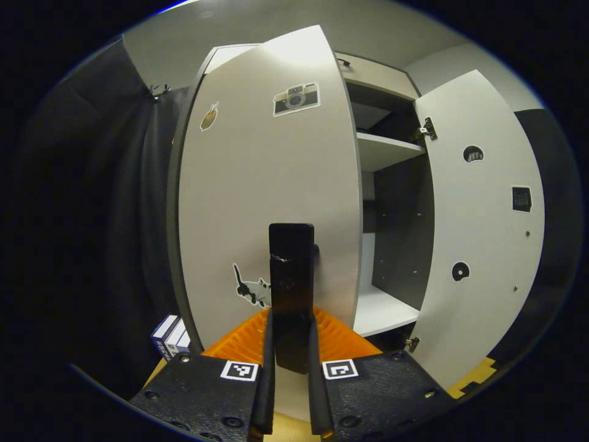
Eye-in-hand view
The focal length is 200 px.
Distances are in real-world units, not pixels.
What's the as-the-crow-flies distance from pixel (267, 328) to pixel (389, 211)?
About 52.7 cm
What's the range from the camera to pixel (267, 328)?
About 10.0 cm
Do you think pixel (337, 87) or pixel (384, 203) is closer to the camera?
Pixel (337, 87)
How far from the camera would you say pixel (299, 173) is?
About 15.0 cm
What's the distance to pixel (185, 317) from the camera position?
About 24.2 cm
